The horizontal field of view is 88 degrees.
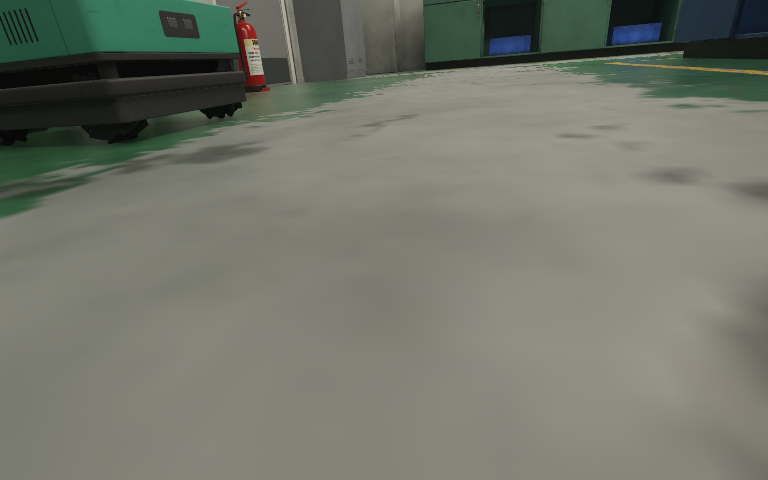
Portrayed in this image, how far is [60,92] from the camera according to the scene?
67.2cm

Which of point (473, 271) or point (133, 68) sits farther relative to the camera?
point (133, 68)

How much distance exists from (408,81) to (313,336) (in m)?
2.257

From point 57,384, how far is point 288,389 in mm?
82

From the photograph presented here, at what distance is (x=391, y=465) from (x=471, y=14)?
187.70 inches

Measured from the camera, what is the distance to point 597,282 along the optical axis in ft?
0.556

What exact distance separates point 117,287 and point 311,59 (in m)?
3.919

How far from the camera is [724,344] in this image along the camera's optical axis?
0.129 meters

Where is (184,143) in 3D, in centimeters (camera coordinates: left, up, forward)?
(32.6, 15.8, 64.9)

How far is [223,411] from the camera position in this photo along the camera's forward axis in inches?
4.71

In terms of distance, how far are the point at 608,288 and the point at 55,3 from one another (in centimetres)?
83.7

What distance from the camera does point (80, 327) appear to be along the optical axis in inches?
6.62

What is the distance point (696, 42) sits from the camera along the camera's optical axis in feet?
6.856

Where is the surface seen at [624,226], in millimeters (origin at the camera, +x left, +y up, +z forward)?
(-133, 7, 220)

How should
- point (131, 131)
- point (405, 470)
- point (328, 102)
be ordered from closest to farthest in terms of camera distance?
point (405, 470), point (131, 131), point (328, 102)

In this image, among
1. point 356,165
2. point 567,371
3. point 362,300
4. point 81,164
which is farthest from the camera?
point 81,164

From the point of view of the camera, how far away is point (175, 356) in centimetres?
14.5

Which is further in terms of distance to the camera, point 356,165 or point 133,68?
point 133,68

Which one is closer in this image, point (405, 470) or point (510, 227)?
point (405, 470)

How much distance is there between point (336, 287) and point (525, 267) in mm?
89

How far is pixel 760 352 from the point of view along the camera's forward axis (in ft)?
0.410

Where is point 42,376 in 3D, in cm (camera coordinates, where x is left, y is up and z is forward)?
(12.1, -4.8, 14.1)

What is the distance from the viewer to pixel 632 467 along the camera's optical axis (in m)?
0.094
